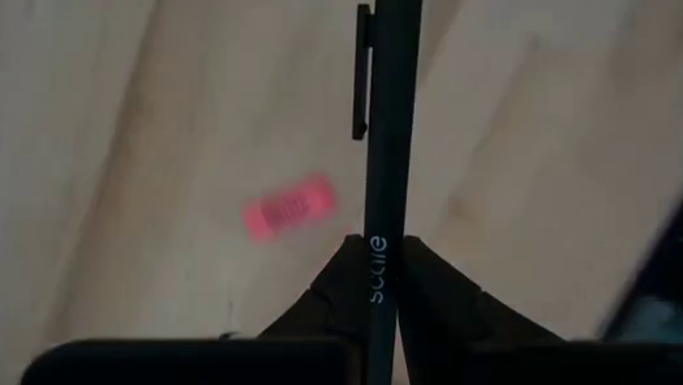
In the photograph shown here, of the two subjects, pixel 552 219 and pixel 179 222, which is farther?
pixel 552 219

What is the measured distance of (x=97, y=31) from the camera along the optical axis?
7.91 inches

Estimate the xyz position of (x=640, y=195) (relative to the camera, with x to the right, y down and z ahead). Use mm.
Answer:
(196, 2, 271)

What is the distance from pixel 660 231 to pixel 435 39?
20.7 cm

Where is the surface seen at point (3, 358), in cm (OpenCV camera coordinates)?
(-19.3, 9.4, 24.2)

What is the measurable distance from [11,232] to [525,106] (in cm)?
29.1

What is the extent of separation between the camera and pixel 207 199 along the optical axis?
0.232 metres

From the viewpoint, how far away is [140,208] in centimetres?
22.9

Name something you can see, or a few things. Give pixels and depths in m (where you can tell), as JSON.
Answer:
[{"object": "slim black pen", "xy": [386, 102], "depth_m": 0.091}, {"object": "clip", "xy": [361, 77]}]

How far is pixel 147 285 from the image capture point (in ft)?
0.794

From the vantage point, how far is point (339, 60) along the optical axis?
0.723 feet

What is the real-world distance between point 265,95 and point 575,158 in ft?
0.623

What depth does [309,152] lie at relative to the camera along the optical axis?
9.16 inches

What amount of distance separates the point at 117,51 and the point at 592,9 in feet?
0.831

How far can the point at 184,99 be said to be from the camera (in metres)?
0.216

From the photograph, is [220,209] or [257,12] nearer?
[257,12]

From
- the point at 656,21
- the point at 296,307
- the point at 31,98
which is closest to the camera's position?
the point at 296,307

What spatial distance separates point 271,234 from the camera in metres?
0.243
